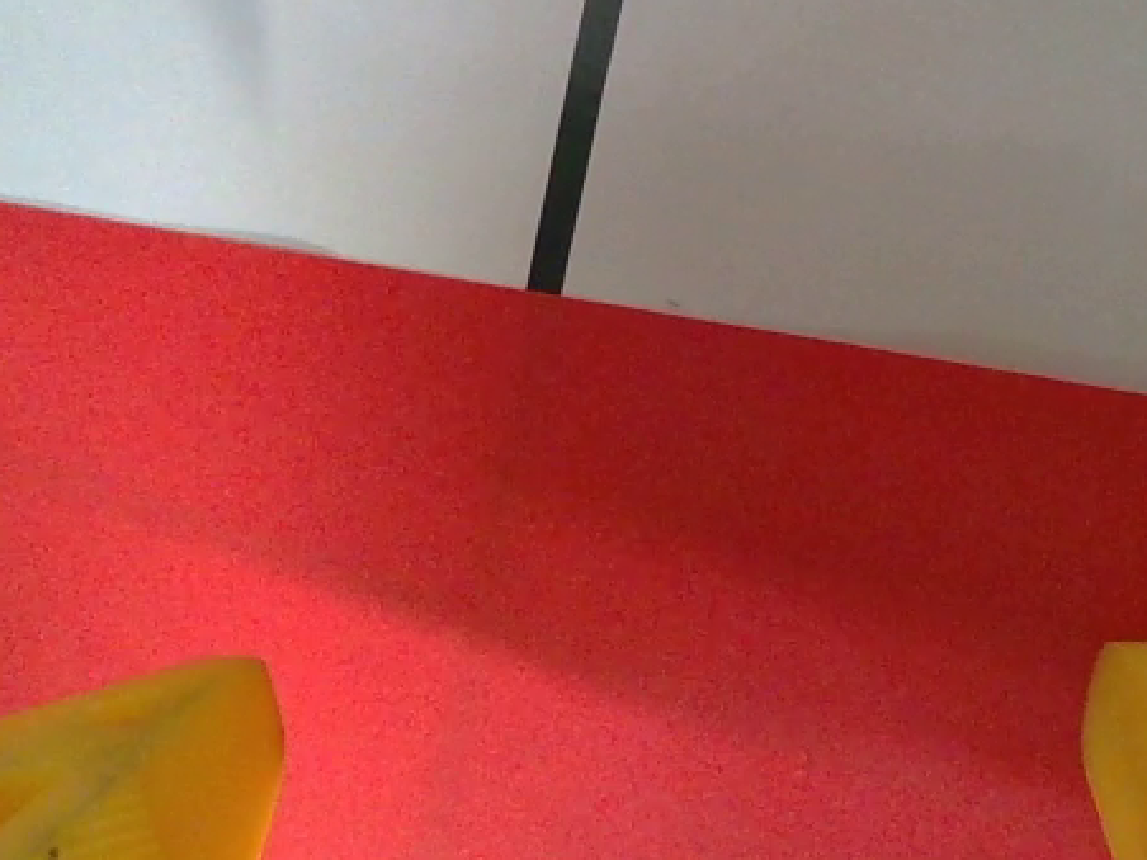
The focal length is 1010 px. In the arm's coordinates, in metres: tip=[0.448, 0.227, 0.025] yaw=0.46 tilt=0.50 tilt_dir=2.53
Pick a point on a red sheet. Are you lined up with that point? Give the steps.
Red sheet: at (661, 622)
Spot straight below the gripper: (705, 662)
Error right in the picture ≈ -0.005 m
Error up in the picture ≈ 0.004 m
Picture right, in the arm's axes = (cos(yaw), sin(yaw)) = (cos(0.46), sin(0.46)) = (0.896, 0.444)
Picture up, in the arm's axes = (-sin(yaw), cos(yaw)) = (-0.444, 0.896)
Move = error right * picture right + error up * picture up = -0.005 * (0.896, 0.444) + 0.004 * (-0.444, 0.896) = (-0.006, 0.001) m
New position = tip + move = (0.448, 0.227) + (-0.006, 0.001) = (0.442, 0.228) m
Length of the move = sqrt((-0.006)^2 + 0.001^2) = 0.006 m
Lined up (within 0.02 m)? 0.006 < 0.02, so yes
